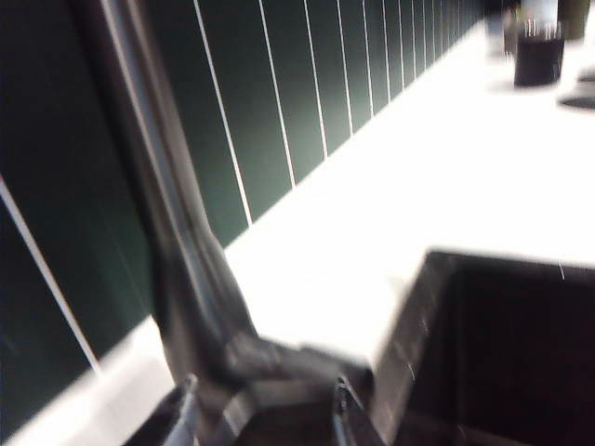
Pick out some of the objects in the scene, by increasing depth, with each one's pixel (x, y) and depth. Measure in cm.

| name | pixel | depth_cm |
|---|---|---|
| black sink | [507, 357] | 37.8 |
| black cup | [540, 47] | 73.8 |

